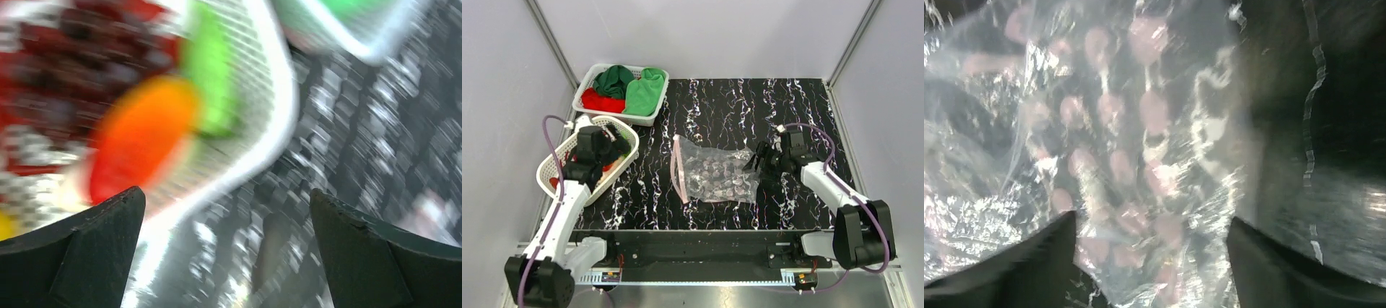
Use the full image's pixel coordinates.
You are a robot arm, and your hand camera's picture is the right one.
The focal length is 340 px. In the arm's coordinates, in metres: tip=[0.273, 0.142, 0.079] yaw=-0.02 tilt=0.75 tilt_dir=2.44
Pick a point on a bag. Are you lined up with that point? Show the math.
Bag: pixel (1149, 182)
Going straight down, the gripper lands at: (1220, 169)
Offset right in the image ≈ -0.052 m
Offset up in the image ≈ -0.022 m
Image right, in the arm's axes = (cos(yaw), sin(yaw)) = (cos(-0.02), sin(-0.02)) = (1.000, -0.020)
Image up, in the arm's axes = (-sin(yaw), cos(yaw)) = (0.020, 1.000)
Move = offset right * image right + offset up * image up = -0.052 * (1.000, -0.020) + (-0.022) * (0.020, 1.000) = (-0.052, -0.021) m
Target = tip + move = (0.273, 0.142) + (-0.052, -0.021) = (0.221, 0.121) m
Length of the move = sqrt((-0.052)^2 + (-0.021)^2) = 0.056 m
Lined up (within 0.02 m)? 0.056 >= 0.02, so no
